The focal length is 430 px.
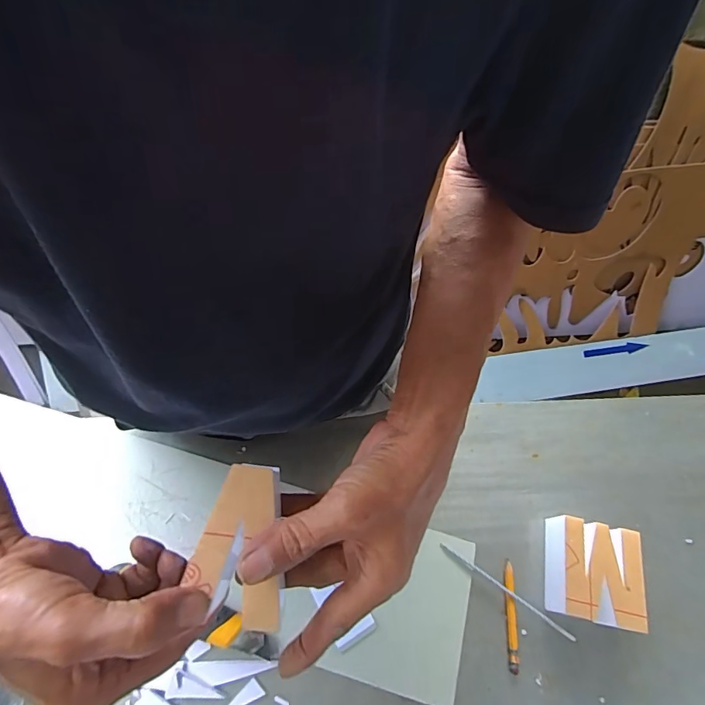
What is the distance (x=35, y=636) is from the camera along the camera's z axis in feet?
0.625

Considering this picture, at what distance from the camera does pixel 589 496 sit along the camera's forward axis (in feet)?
1.508

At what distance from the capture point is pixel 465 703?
37.3 centimetres

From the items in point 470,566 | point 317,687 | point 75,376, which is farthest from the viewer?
point 470,566

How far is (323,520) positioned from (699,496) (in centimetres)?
45.3

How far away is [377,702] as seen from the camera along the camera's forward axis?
1.224ft

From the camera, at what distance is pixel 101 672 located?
0.723 ft

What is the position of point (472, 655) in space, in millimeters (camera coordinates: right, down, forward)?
(108, 274, 389)

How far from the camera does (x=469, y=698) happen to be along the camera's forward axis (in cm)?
37.5

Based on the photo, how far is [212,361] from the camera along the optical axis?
277 millimetres

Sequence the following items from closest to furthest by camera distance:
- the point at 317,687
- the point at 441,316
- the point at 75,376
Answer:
the point at 441,316 → the point at 75,376 → the point at 317,687

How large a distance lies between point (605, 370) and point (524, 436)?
3.562 feet

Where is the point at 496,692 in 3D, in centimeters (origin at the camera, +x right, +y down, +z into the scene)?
(12.7, 29.9, 37.9)

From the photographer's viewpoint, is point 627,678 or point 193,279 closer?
point 193,279

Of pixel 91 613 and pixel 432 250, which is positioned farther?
pixel 432 250

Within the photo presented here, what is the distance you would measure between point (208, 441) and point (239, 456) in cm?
3.9

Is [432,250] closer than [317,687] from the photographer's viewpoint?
Yes

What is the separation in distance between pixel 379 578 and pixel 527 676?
0.860ft

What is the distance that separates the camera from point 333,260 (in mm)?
244

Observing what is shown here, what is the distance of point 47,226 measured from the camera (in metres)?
0.190

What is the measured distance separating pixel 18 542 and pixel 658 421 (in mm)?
597

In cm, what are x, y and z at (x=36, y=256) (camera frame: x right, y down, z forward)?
(-17.2, -5.2, 23.4)

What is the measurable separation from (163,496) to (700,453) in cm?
57.9
